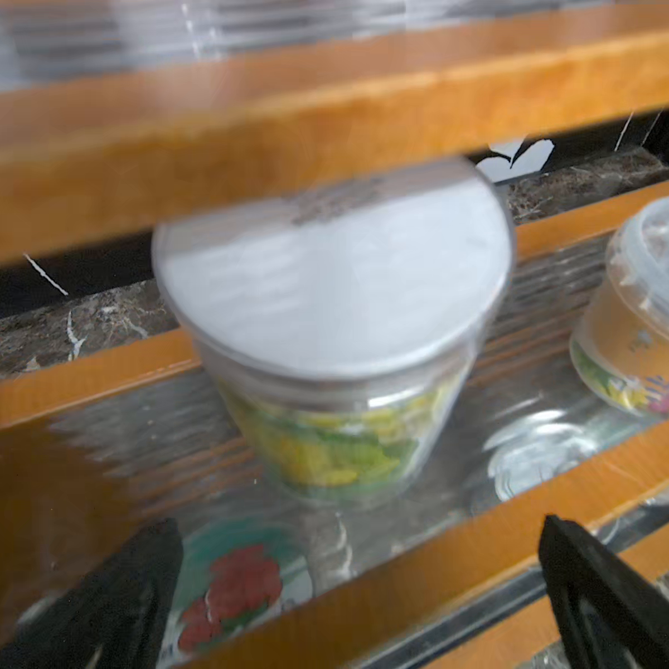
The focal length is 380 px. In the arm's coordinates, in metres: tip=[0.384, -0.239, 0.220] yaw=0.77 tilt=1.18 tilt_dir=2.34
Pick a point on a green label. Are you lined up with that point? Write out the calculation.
Green label: at (348, 449)
Going straight down, the gripper lands at: (359, 570)
Error right in the picture ~ -0.004 m
Error up in the picture ~ 0.015 m
Picture right, in the arm's axes = (cos(yaw), sin(yaw)) = (cos(0.77), sin(0.77)) = (0.718, 0.696)
Picture up, in the arm's axes = (-sin(yaw), cos(yaw)) = (-0.696, 0.718)
Move = error right * picture right + error up * picture up = -0.004 * (0.718, 0.696) + 0.015 * (-0.696, 0.718) = (-0.013, 0.008) m
Goal = tip + move = (0.384, -0.239) + (-0.013, 0.008) = (0.371, -0.231) m
Length of the move = sqrt((-0.013)**2 + 0.008**2) = 0.015 m
Lined up (within 0.02 m)? 0.015 < 0.02, so yes
